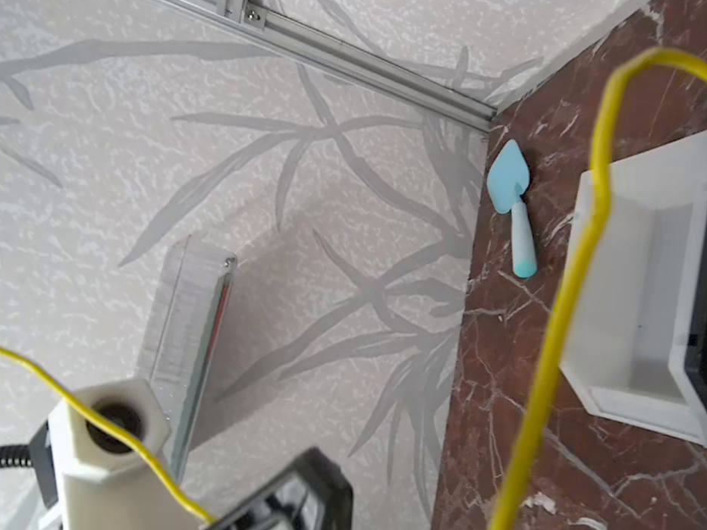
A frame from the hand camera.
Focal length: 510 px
Query: Distance of pixel 337,87 from the lens? A rough figure will do. Spell it out.
Result: Seventy-eight centimetres
Query: Please tell me whether pixel 389,97 or pixel 530,506 is farther from the camera.
Result: Pixel 389,97
Query: the depth at pixel 444,227? A rough figure will do. Spell it out.
Result: Eighty centimetres
Query: Tell me how far into the scene pixel 661,210 sits, measured from the camera. A rough figure will do. Spell it out.
Result: Forty-one centimetres
Query: camera to pixel 325,315 distance pls
A rough figure will do. Spell it out.
Result: Seventy-three centimetres
Query: distance from camera to pixel 249,109? A rough figure will do. Spell it out.
Result: Seventy-three centimetres
Query: Estimate the distance that separates pixel 249,109 and pixel 661,210. A rough figure will do. Spell it out.
Result: Fifty-three centimetres
